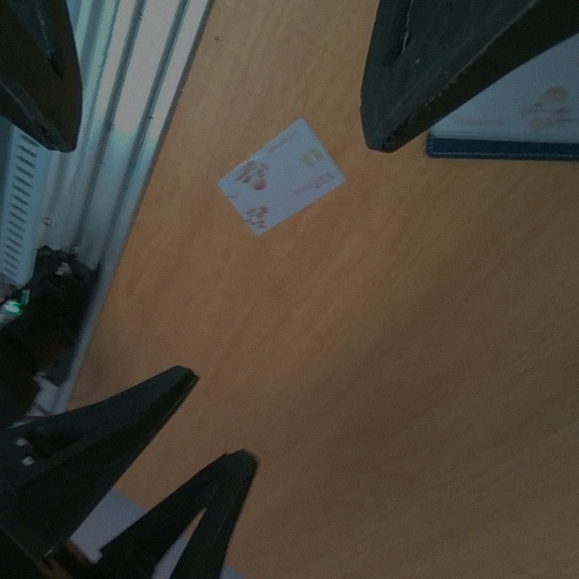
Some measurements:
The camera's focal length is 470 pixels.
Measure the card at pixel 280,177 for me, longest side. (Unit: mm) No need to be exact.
82 millimeters
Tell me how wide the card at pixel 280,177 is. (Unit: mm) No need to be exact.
53 millimeters
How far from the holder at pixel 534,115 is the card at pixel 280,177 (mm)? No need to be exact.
158 millimeters
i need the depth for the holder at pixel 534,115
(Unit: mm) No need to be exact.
262 millimeters
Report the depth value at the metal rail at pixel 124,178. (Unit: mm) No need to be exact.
398 millimeters
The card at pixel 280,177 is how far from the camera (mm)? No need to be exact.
347 millimeters
